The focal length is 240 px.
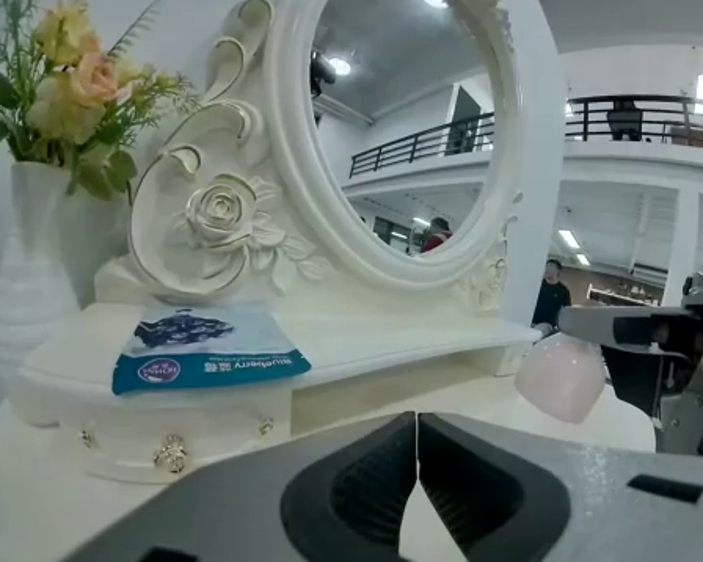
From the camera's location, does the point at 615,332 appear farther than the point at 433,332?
No

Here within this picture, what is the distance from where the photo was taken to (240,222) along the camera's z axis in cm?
21.4

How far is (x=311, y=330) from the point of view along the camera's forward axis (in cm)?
24.2

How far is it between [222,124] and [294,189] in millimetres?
94

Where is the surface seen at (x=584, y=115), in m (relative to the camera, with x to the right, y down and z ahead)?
(2.681, -2.188, 1.711)

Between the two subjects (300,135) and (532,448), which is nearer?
(532,448)

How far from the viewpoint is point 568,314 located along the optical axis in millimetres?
131

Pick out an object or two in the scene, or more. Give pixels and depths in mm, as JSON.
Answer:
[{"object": "pink container", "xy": [564, 374], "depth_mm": 124}]

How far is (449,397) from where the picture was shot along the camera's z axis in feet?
0.969

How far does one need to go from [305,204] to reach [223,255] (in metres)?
0.095

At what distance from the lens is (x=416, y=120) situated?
12.909 feet

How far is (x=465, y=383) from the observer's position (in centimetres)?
34.0

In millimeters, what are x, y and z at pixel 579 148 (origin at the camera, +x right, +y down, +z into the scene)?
(2330, -1536, 1635)

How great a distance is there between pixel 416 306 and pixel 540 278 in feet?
2.370

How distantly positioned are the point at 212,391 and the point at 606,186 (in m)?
3.243

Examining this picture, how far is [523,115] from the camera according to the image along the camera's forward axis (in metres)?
0.409

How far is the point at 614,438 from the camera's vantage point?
160 mm

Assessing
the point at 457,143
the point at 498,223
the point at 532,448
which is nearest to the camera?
the point at 532,448
